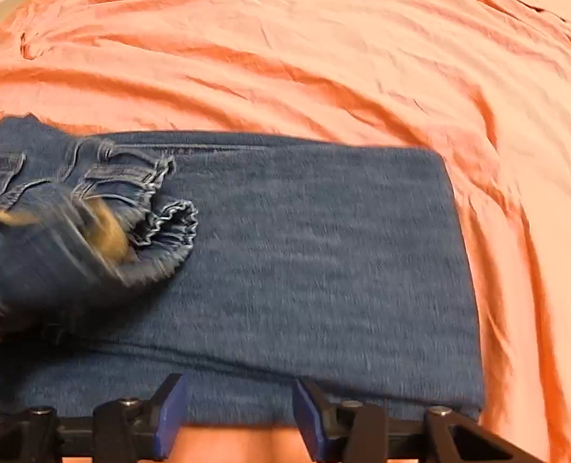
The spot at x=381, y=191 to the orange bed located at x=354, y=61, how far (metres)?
I'd say 0.207 m.

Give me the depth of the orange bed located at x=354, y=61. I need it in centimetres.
Approximately 42.2 cm.

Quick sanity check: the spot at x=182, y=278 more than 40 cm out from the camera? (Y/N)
N

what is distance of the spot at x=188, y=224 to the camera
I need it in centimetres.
26.3 cm, roughly.

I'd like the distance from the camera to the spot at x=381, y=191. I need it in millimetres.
295 mm from the camera.

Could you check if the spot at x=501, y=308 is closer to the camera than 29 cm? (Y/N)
Y

